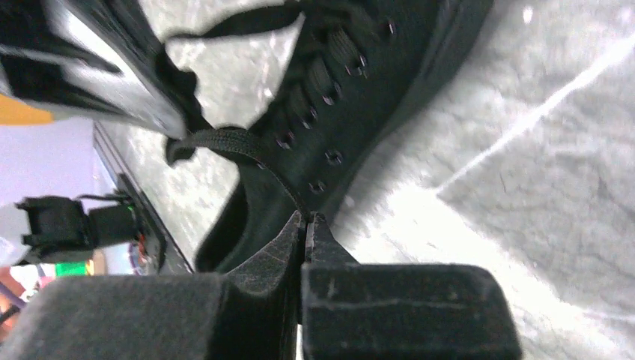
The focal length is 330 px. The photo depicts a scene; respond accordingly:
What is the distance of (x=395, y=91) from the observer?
14.0 centimetres

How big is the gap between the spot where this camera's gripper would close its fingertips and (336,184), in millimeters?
28

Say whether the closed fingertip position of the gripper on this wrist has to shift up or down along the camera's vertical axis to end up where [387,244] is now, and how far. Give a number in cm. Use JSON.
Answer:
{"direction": "down", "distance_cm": 2.0}

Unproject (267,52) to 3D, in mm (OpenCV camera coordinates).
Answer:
(-43, -96, 249)

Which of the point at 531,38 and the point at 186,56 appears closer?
the point at 531,38

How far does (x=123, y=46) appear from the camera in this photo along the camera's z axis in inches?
4.98

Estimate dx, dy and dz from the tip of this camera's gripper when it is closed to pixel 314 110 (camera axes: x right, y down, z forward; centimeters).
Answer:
(0.2, -5.0, 0.0)

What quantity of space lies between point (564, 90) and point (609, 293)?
0.08m

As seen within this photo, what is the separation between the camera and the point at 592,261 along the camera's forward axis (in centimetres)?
12.5

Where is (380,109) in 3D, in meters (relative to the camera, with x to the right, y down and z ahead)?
(0.026, -0.031, 0.145)

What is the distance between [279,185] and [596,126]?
0.442ft

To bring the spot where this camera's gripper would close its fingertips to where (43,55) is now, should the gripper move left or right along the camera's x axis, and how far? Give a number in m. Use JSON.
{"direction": "left", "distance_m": 0.109}

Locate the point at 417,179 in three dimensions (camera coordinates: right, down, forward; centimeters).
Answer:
(5.0, 0.1, 17.4)

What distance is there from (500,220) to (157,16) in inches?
16.75

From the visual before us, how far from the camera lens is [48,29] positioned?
134mm

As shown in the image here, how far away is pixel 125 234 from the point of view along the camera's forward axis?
0.48 m

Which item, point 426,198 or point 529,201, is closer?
point 529,201

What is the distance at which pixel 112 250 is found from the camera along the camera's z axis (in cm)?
64.4

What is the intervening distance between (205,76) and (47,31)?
0.627ft

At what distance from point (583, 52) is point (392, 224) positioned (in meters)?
0.12

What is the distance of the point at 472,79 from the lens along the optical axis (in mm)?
148

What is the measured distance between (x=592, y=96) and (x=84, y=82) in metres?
0.21

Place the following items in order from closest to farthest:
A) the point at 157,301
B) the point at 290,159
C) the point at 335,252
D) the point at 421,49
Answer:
the point at 157,301 < the point at 335,252 < the point at 421,49 < the point at 290,159

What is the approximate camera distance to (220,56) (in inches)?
11.72

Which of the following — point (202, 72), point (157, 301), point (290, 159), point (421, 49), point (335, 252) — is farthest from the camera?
point (202, 72)

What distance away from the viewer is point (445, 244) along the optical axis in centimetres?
16.7

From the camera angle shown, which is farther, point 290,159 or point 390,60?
point 290,159
